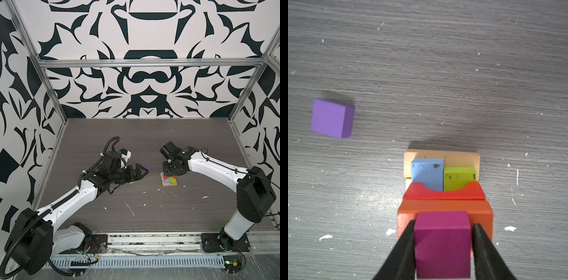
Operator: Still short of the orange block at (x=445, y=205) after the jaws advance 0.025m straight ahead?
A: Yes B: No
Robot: B
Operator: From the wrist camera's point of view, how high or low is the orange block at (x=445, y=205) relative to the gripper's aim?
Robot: 0.006m up.
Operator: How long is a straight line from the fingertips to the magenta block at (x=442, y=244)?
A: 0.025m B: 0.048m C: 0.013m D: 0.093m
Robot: C
